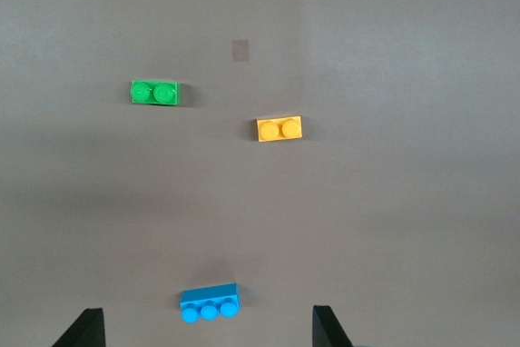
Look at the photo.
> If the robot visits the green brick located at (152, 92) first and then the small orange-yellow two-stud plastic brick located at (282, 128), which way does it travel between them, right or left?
Right.
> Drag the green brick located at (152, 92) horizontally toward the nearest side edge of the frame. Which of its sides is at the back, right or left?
Right.
